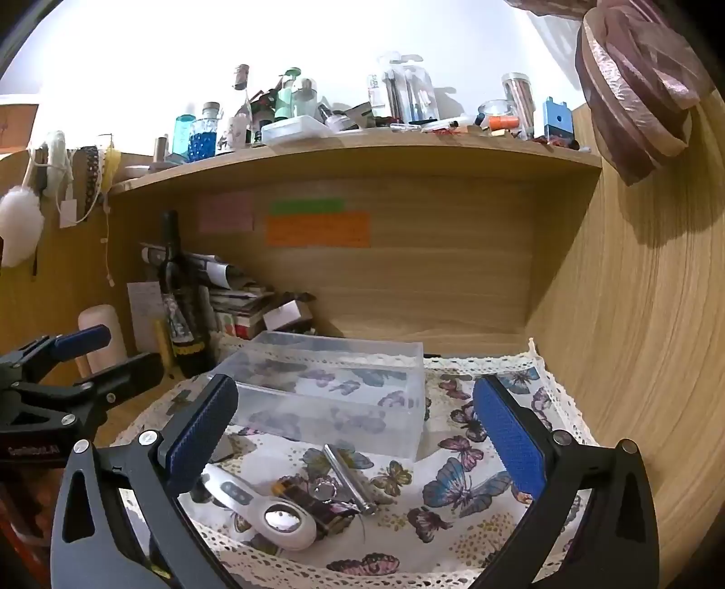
* **depth of the spot at (253, 520):** 166 millimeters
* **the spot at (393, 481) → the spot at (352, 452) length:** 61 millimeters
* **measured depth of the spot at (393, 481):** 241 millimeters
* **distance from camera to the spot at (520, 383):** 382 millimeters
